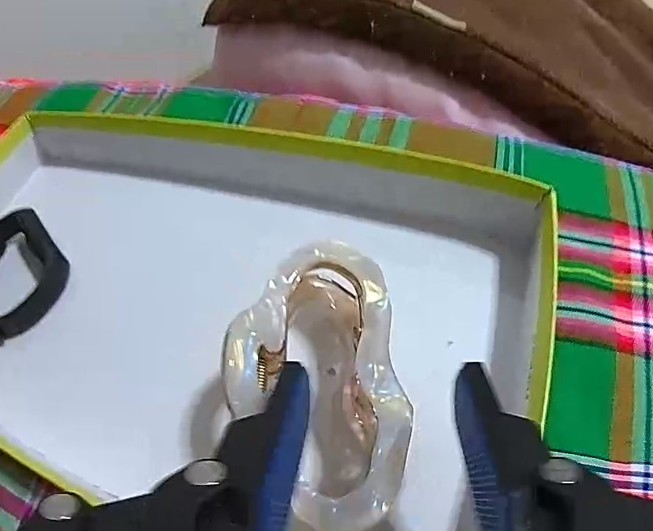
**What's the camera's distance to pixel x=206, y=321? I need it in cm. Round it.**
19cm

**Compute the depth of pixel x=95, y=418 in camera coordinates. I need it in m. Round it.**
0.17m

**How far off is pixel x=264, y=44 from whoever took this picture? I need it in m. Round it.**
0.35m

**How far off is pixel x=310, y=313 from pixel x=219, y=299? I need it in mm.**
38mm

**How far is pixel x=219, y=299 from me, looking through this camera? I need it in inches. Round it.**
8in

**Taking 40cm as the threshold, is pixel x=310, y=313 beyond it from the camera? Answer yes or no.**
No

